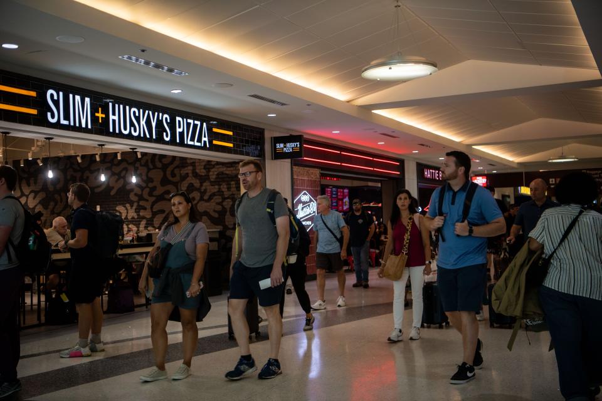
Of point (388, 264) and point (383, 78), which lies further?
point (383, 78)

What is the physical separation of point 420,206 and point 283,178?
10.5 meters

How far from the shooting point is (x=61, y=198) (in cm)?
1488

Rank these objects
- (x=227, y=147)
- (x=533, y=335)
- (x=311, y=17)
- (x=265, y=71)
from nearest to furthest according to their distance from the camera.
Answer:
(x=533, y=335)
(x=311, y=17)
(x=265, y=71)
(x=227, y=147)

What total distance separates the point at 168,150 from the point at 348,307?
3.78m

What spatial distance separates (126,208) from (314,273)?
499 cm

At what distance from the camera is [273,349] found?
445cm

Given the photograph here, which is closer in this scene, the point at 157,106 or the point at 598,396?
the point at 598,396

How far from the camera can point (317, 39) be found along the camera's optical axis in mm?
8055

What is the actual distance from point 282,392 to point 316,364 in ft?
2.73

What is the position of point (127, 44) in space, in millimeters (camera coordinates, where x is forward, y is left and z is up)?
(6152, 1858, 1669)

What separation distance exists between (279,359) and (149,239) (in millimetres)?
7199

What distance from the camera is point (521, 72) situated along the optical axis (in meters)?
9.55

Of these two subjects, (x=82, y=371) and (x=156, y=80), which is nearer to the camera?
(x=82, y=371)

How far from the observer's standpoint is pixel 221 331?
6.62 meters

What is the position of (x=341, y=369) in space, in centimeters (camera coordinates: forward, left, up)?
(467, -33, -137)

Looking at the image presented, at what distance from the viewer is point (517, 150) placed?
73.0 feet

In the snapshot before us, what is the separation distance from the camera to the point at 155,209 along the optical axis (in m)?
13.9

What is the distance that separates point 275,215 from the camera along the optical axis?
438cm

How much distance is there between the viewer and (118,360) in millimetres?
5324

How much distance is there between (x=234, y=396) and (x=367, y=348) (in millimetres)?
1820

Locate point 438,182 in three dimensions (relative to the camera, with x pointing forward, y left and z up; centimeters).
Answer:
(2227, -534, 72)

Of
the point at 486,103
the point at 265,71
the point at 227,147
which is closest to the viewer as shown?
the point at 265,71
